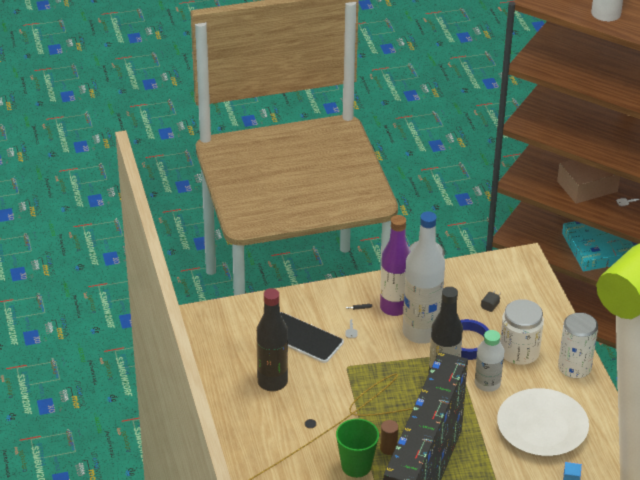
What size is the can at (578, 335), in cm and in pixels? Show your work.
True span ~ 13.2 cm
Endpoints: (573, 377), (582, 313)
Apparent span = sqrt((582 - 573)**2 + (377 - 313)**2) = 65 px
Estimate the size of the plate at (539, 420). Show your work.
True span ~ 17.1 cm
Endpoints: (497, 418), (588, 424)
Apparent span = sqrt((588 - 497)**2 + (424 - 418)**2) = 91 px
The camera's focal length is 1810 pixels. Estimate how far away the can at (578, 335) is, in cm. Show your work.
Distance = focal length * true span / apparent span = 1810 * 13.2 / 65 = 367.6 cm
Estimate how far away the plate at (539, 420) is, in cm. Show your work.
Distance = focal length * true span / apparent span = 1810 * 17.1 / 91 = 340.1 cm
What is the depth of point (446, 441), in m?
3.297
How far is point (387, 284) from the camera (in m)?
3.624
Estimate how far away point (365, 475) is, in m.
3.351
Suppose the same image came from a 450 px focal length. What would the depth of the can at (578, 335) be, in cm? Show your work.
Distance = focal length * true span / apparent span = 450 * 13.2 / 65 = 91.4 cm
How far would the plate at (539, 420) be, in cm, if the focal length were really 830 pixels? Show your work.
Distance = focal length * true span / apparent span = 830 * 17.1 / 91 = 156.0 cm
